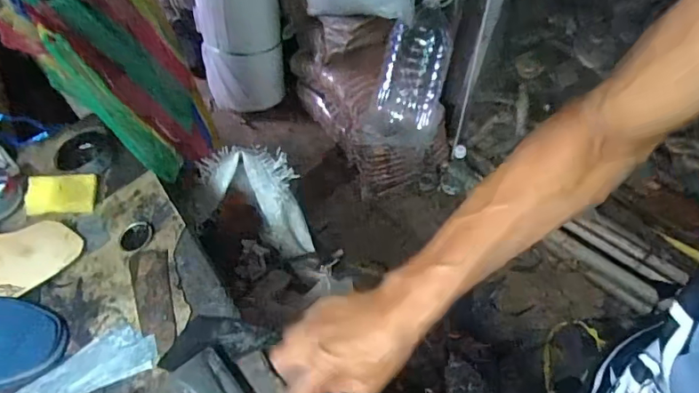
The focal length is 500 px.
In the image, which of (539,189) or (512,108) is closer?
(539,189)

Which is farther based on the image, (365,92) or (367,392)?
(365,92)

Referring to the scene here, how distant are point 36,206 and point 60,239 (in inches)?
2.71

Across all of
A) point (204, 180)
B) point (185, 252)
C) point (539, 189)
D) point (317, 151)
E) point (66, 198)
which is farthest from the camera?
point (317, 151)

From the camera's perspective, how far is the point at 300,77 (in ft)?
6.180

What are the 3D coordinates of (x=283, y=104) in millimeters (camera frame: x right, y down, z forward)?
(-262, -363, 1972)

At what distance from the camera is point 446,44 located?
4.895 feet

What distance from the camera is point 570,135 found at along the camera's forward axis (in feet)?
1.239

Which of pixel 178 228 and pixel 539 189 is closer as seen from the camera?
pixel 539 189

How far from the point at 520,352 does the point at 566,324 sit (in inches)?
5.97

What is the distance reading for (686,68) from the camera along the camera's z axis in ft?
0.928

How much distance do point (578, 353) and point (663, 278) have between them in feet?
1.015

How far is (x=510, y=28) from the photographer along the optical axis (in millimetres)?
1421

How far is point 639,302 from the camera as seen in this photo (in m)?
1.347

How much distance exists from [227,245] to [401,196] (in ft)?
2.652

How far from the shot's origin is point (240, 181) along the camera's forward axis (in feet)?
3.135

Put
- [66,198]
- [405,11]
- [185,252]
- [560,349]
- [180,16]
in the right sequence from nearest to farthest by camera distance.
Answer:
[185,252]
[66,198]
[560,349]
[405,11]
[180,16]

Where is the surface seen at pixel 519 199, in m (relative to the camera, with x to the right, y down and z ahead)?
(0.137, 0.003, 0.403)

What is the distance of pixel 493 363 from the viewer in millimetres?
1320

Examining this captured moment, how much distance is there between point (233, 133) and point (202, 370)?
1.469 m

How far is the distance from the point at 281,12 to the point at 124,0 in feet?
3.577

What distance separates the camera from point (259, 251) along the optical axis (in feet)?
2.854

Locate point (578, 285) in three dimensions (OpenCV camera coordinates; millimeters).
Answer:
(644, 252, 1405)
